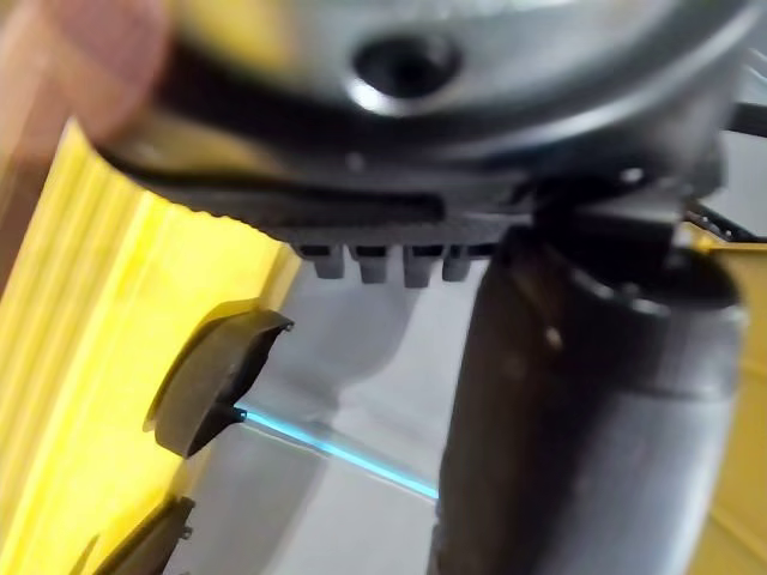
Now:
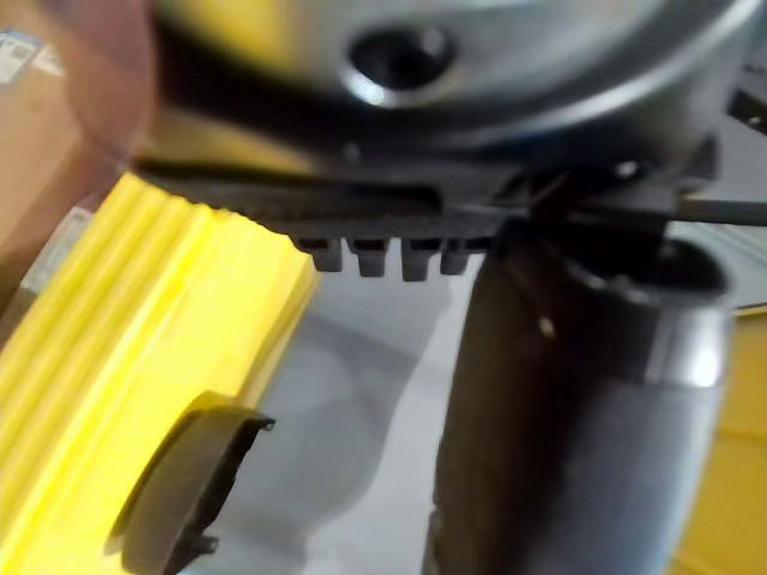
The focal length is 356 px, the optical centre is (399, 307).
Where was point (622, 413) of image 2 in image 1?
moved
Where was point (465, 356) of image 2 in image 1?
on the gripper
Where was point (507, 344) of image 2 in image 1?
on the gripper
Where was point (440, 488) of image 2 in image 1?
on the gripper
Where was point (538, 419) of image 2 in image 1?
on the gripper
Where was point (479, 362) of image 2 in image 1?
on the gripper
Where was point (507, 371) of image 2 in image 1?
on the gripper
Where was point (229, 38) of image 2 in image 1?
moved
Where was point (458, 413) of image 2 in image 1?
on the gripper
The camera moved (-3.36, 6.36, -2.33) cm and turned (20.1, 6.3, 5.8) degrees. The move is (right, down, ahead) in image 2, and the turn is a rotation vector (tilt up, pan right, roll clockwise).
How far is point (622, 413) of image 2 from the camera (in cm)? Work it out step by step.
Same point in image 1: it moved, so can't triangulate
Depth ≈ 4.7 cm
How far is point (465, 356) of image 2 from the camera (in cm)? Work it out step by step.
Same point in image 1: it moves with the camera, so can't triangulate
Depth ≈ 6.5 cm
